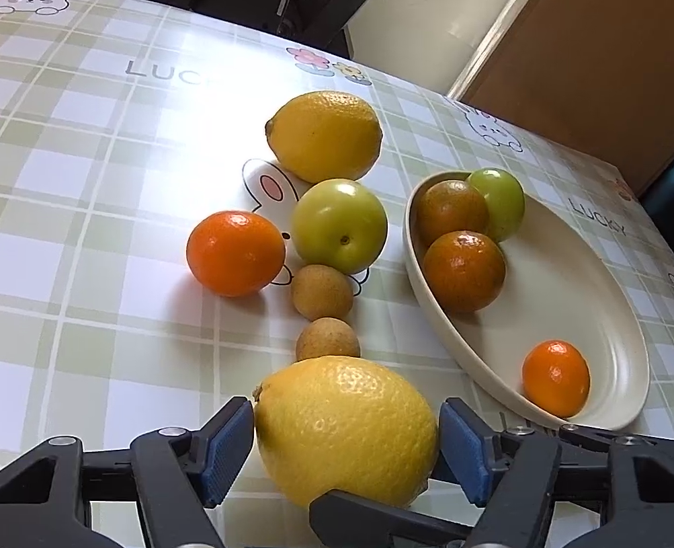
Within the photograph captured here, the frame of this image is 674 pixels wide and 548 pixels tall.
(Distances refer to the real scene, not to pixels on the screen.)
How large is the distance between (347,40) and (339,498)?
1.05 meters

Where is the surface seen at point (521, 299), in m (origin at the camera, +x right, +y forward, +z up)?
(0.116, 0.302, -0.016)

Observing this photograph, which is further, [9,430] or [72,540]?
[9,430]

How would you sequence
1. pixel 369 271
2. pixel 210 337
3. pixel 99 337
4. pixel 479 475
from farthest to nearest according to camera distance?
pixel 369 271 > pixel 210 337 > pixel 99 337 > pixel 479 475

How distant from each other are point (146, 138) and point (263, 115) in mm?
88

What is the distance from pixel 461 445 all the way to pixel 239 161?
0.692 ft

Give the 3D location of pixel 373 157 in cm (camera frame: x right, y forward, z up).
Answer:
(2.0, 27.6, 6.5)

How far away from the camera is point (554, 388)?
22.9 centimetres

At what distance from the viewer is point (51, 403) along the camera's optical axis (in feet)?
0.50

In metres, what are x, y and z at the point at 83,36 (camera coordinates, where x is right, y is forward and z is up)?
(-0.183, 0.302, 0.173)

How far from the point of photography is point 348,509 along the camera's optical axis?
0.12 metres

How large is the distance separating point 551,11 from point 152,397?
65.4cm

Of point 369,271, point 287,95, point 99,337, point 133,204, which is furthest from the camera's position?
point 287,95

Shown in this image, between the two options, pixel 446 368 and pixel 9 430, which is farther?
pixel 446 368

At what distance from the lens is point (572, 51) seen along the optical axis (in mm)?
581

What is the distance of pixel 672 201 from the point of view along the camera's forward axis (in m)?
0.61

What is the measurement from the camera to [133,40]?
32.2 cm

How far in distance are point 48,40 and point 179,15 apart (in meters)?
0.13

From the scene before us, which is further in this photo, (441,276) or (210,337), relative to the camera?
(441,276)

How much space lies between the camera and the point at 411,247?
24.7 cm

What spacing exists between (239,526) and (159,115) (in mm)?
229

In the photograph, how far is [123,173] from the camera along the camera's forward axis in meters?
0.23

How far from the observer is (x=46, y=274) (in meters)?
0.18
